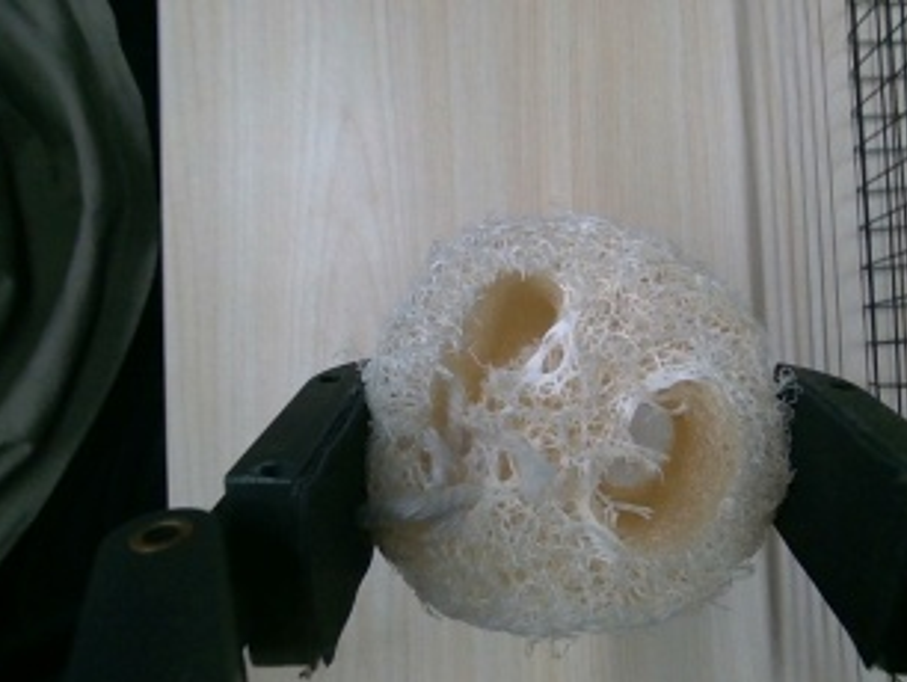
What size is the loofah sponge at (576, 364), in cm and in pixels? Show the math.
Real size ≈ 4.8 cm
Edges: (573, 217), (582, 629)
Size in the image = √((582 − 573)² + (629 − 217)²) = 412 px
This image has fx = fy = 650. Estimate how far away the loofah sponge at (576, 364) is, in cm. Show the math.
Distance from the camera = focal length × real size / size in the image = 650 × 4.8 / 412 = 7.6 cm
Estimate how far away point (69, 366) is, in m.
0.290
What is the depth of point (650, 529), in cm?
7.4
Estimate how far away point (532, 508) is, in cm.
7.2
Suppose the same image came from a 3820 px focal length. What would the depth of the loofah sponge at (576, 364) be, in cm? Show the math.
Distance from the camera = focal length × real size / size in the image = 3820 × 4.8 / 412 = 44.5 cm
